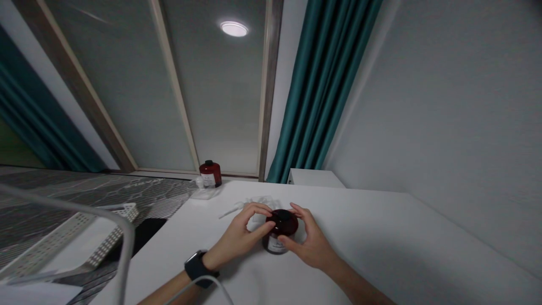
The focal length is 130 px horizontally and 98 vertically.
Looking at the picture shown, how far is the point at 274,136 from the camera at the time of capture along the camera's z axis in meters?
1.246

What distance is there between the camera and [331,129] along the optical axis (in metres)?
1.116

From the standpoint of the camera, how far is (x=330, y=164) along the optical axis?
1.339 m

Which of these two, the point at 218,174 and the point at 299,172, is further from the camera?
the point at 299,172

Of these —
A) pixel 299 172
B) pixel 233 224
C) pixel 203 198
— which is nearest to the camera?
pixel 233 224

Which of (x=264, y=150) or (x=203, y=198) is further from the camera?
(x=264, y=150)

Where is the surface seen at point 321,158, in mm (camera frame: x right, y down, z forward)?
(491, 53, 1289)

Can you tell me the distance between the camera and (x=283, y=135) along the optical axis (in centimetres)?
118.0

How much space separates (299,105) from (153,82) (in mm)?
1323

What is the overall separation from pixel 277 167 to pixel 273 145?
1.025ft

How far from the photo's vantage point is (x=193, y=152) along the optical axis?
5.450 feet

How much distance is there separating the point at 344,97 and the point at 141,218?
1487 millimetres

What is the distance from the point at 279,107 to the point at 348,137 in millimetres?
667

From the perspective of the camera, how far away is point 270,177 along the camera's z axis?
1.520m

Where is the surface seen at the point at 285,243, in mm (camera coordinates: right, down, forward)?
(27, 222, 251)

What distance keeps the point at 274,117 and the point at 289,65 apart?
0.492 metres

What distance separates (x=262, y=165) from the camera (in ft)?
5.079

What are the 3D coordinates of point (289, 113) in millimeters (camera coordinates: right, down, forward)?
(150, -434, 1048)

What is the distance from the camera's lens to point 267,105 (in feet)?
3.746

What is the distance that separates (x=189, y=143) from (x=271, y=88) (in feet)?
3.910

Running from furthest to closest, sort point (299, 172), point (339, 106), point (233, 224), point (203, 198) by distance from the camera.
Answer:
1. point (299, 172)
2. point (339, 106)
3. point (203, 198)
4. point (233, 224)

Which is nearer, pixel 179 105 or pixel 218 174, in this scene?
pixel 218 174

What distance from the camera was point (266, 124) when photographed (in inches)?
48.52
